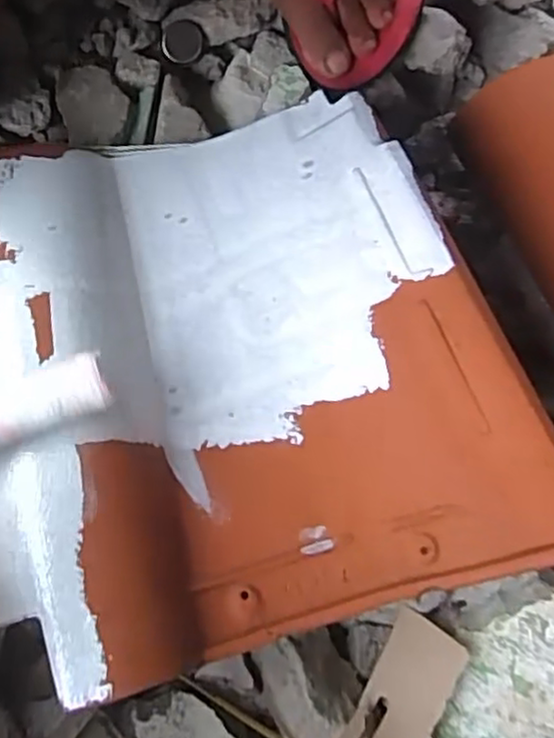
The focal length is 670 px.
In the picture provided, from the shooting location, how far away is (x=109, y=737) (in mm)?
436

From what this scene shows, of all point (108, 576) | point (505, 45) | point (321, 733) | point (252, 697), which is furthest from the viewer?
point (505, 45)

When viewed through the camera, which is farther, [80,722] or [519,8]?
[519,8]

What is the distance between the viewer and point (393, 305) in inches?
16.45

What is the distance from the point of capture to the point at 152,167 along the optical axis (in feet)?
1.498

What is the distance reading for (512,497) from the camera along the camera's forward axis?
0.381m

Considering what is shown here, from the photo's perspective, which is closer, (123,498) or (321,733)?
(123,498)

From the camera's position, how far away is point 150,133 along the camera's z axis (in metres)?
0.486

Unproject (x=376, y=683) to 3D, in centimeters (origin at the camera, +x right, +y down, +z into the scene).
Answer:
(5.5, 18.7, 45.5)

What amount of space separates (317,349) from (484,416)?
0.101m

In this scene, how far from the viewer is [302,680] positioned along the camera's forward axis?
0.444m

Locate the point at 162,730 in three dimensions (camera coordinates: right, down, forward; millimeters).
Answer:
(-76, 221, 448)

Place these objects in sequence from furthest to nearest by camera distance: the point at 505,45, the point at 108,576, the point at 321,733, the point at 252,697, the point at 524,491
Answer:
1. the point at 505,45
2. the point at 252,697
3. the point at 321,733
4. the point at 524,491
5. the point at 108,576

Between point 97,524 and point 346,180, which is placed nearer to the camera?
point 97,524

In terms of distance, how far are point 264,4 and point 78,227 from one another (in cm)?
25.0

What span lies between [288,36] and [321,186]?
0.518ft

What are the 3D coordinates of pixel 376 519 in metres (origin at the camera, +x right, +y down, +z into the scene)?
(0.051, 0.080, 0.403)

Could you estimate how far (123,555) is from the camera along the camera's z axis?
0.354m

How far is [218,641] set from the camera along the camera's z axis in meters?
0.375

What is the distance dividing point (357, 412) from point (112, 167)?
0.231 metres

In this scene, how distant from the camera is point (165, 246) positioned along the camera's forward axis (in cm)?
44.1

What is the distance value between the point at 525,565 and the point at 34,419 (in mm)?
258
